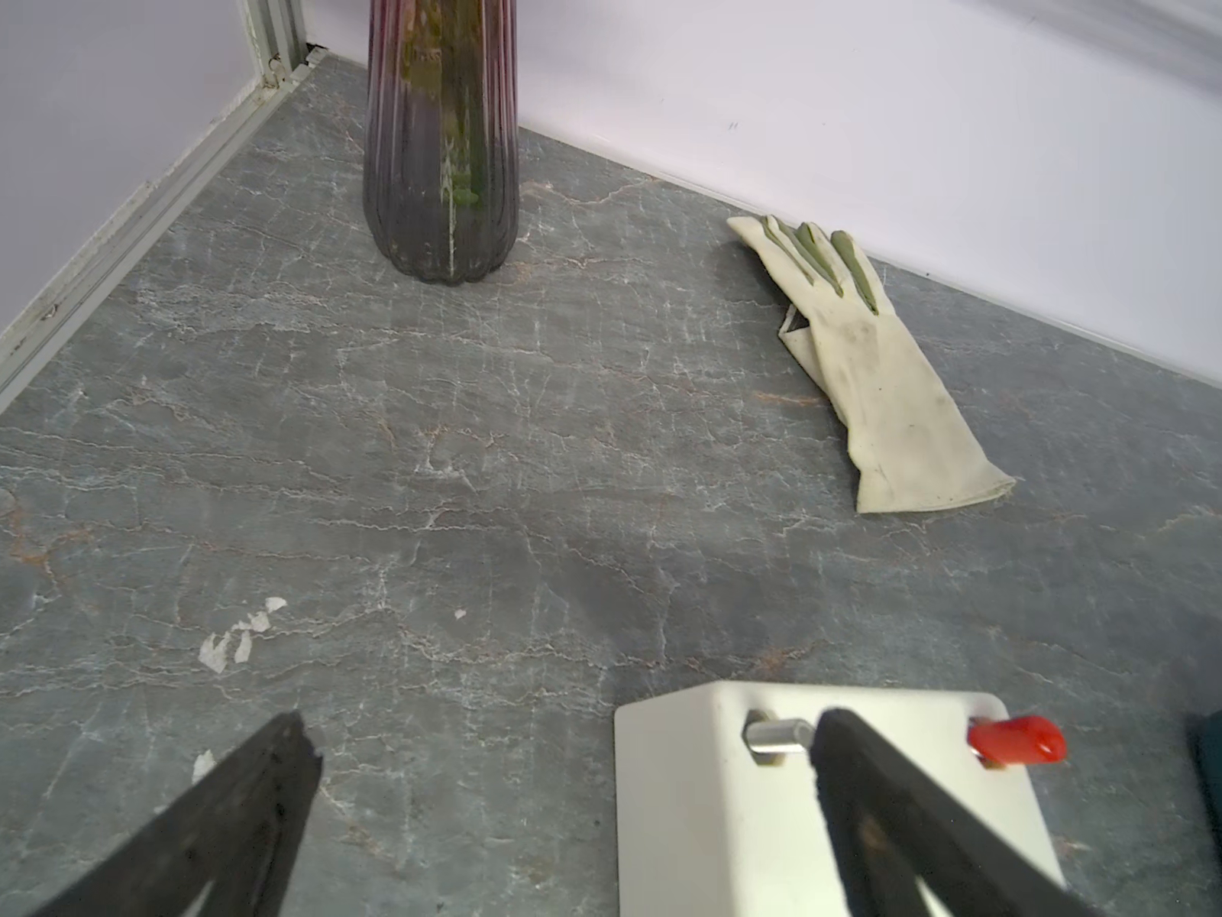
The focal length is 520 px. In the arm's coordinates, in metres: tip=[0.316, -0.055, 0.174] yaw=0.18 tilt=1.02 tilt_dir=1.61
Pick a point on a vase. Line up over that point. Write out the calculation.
Vase: pixel (439, 160)
Going straight down, the gripper lands at: (470, 764)
Error right in the picture ≈ -0.047 m
Error up in the picture ≈ 0.277 m
Picture right, in the arm's axes = (cos(yaw), sin(yaw)) = (cos(0.18), sin(0.18)) = (0.984, 0.179)
Picture up, in the arm's axes = (-sin(yaw), cos(yaw)) = (-0.179, 0.984)
Move = error right · picture right + error up · picture up = -0.047 · (0.984, 0.179) + 0.277 · (-0.179, 0.984) = (-0.096, 0.264) m
New position = tip + move = (0.316, -0.055) + (-0.096, 0.264) = (0.220, 0.209) m
Length of the move = √((-0.096)² + 0.264²) = 0.281 m
Lined up before the move (within 0.02 m)? 0.281 ≥ 0.02, so no
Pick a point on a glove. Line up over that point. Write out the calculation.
Glove: pixel (884, 390)
Going straight down, the gripper lands at: (470, 764)
Error right in the picture ≈ 0.287 m
Error up in the picture ≈ 0.227 m
Picture right, in the arm's axes = (cos(yaw), sin(yaw)) = (cos(0.18), sin(0.18)) = (0.984, 0.179)
Picture up, in the arm's axes = (-sin(yaw), cos(yaw)) = (-0.179, 0.984)
Move = error right · picture right + error up · picture up = 0.287 · (0.984, 0.179) + 0.227 · (-0.179, 0.984) = (0.242, 0.275) m
New position = tip + move = (0.316, -0.055) + (0.242, 0.275) = (0.558, 0.220) m
Length of the move = √(0.242² + 0.275²) = 0.366 m
Lined up before the move (within 0.02 m)? 0.366 ≥ 0.02, so no
